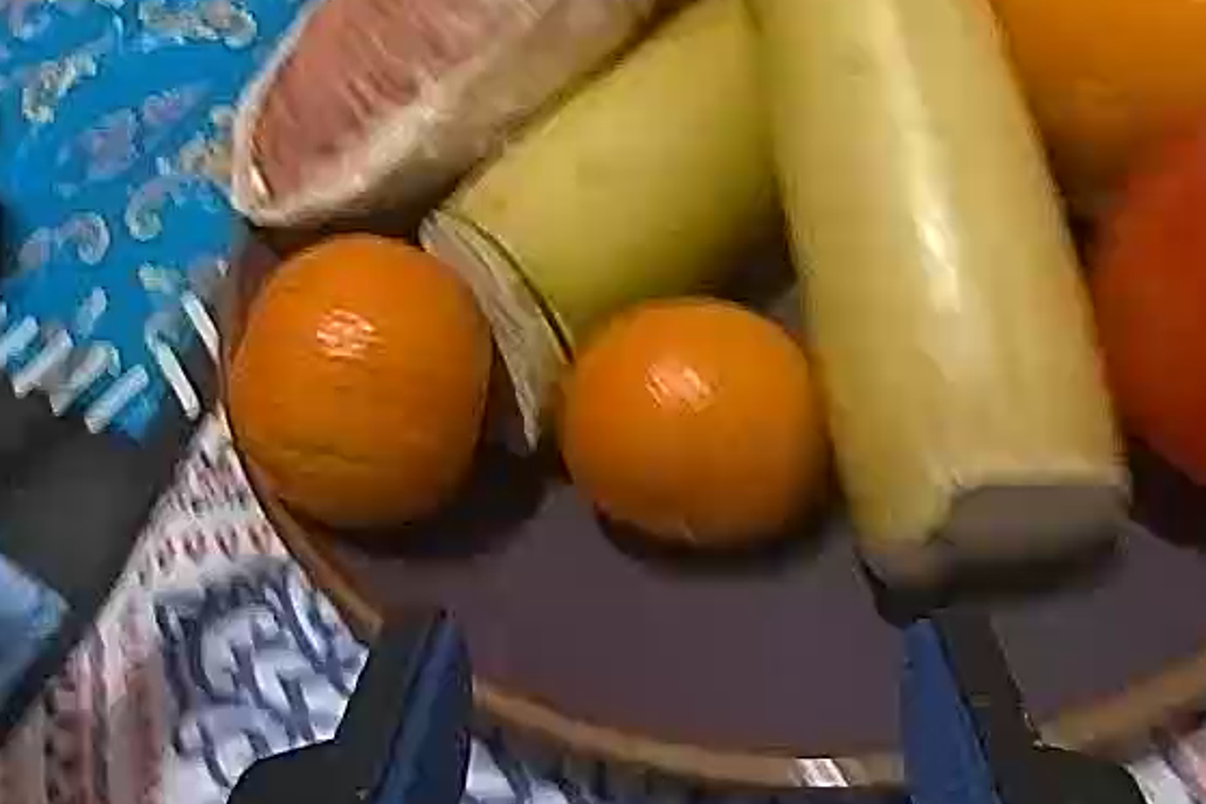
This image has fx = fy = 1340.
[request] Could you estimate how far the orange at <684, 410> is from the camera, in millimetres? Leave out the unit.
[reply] 161
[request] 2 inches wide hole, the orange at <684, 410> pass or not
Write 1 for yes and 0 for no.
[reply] 1
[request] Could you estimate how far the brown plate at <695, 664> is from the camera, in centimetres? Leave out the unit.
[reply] 16.1
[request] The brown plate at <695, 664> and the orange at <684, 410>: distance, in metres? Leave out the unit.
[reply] 0.032
